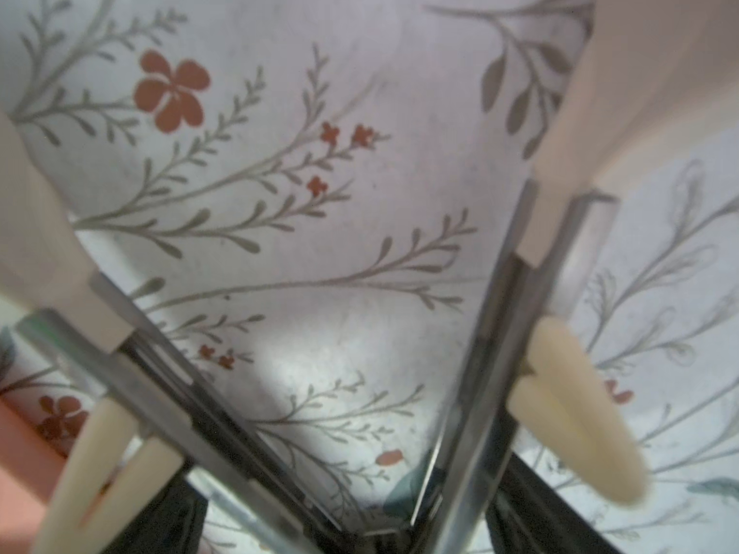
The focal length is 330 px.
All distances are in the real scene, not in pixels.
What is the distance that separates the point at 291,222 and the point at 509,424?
6.0cm

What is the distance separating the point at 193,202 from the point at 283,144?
0.02 meters

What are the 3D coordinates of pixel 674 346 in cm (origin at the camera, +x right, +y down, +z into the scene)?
(7.7, 1.7, 8.9)

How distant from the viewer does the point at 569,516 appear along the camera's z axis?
68 millimetres

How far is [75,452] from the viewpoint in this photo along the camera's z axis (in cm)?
5.4

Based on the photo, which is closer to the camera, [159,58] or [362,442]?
[159,58]

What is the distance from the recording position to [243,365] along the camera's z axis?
0.08 m

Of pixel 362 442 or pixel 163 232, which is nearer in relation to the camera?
pixel 163 232

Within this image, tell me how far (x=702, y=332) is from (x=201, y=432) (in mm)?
123

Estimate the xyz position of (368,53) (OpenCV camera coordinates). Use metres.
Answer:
(-0.001, -0.040, 0.061)

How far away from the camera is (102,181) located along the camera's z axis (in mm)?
65

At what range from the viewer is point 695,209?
0.08m

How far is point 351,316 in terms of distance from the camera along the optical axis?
8.1 centimetres

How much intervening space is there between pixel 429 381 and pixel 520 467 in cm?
2.7

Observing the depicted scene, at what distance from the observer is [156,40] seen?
5.7cm

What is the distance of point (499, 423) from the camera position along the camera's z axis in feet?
0.22

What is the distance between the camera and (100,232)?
0.227ft

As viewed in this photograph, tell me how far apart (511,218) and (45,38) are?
0.10 meters

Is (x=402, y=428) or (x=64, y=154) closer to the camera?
(x=64, y=154)

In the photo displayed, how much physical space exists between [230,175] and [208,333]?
3.8 centimetres

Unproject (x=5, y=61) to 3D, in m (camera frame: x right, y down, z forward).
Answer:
(-0.070, -0.039, 0.057)
